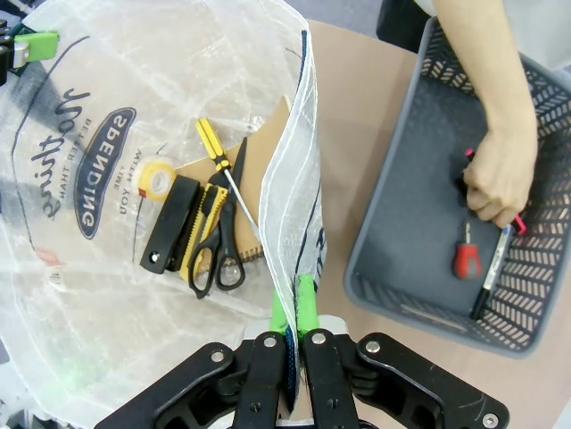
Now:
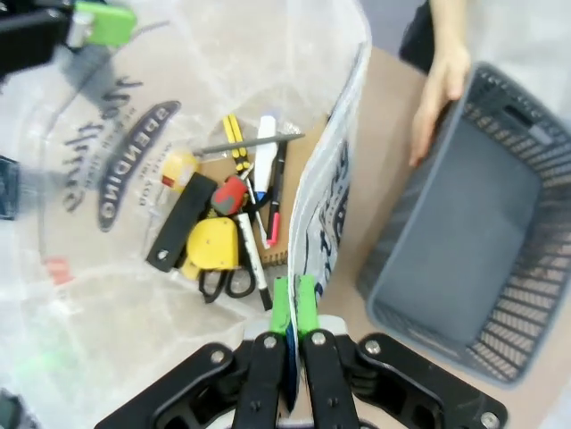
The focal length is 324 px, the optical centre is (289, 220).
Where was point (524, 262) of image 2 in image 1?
[525, 220]
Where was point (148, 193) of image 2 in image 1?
[127, 201]
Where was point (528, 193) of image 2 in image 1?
hidden
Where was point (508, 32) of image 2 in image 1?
out of view
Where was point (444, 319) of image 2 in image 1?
[447, 292]
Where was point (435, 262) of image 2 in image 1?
[429, 233]
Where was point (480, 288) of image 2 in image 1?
[481, 254]
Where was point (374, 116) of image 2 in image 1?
[343, 94]
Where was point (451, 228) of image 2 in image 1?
[441, 195]
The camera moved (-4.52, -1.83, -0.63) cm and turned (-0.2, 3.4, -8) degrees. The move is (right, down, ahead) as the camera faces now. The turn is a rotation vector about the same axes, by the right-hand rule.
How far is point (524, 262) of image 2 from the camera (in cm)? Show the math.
Same point in image 1: (525, 220)
Lens distortion: too large to triangulate
Depth ≈ 37.1 cm
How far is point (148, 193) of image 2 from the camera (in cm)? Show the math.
Same point in image 1: (127, 201)
Lens distortion: too large to triangulate
Depth ≈ 31.3 cm
